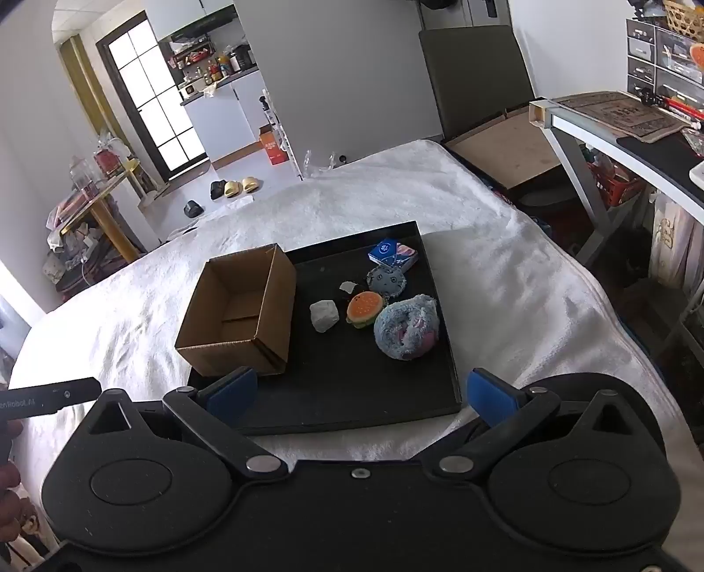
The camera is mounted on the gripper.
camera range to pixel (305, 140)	156.0 centimetres
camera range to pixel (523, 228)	48.6 centimetres
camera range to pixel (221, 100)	215.5 centimetres
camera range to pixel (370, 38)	126.7 centimetres
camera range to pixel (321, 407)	39.7 centimetres
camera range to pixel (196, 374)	44.9 centimetres
